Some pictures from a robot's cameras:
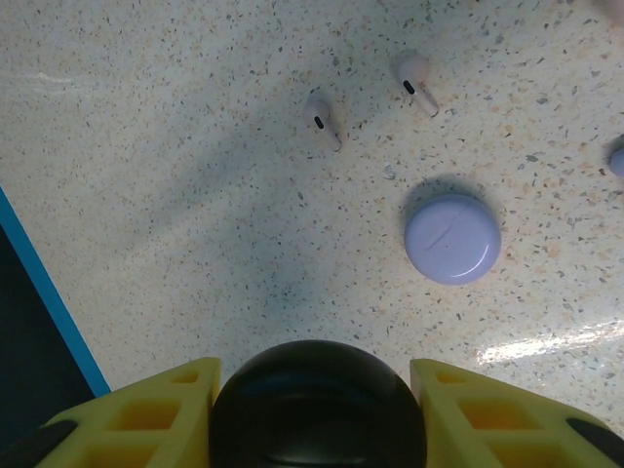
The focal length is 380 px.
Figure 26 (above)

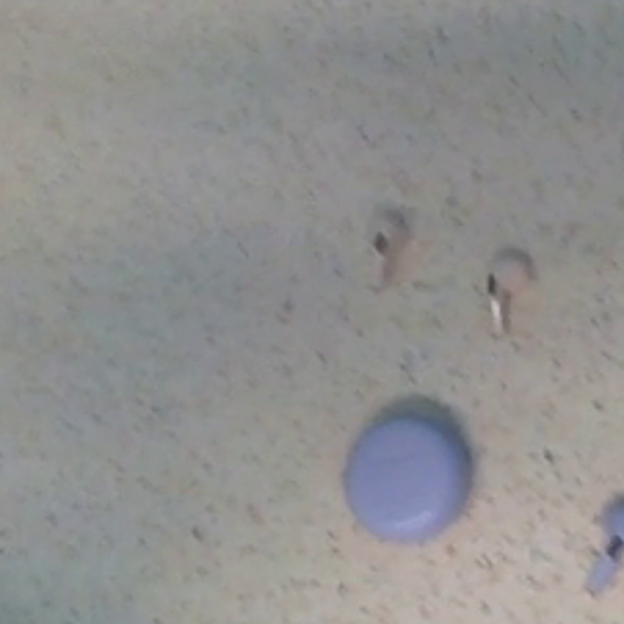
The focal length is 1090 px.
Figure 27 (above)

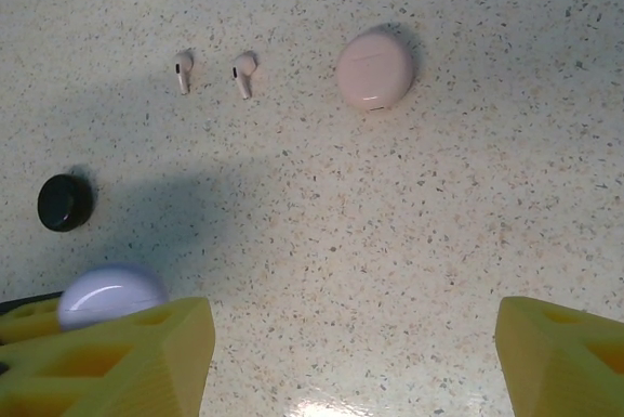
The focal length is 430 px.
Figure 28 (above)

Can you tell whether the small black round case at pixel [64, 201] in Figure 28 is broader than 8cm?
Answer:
nope
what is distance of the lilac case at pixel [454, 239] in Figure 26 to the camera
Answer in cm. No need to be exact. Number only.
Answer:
20
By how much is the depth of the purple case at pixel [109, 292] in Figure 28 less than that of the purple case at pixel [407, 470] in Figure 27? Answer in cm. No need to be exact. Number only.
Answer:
21
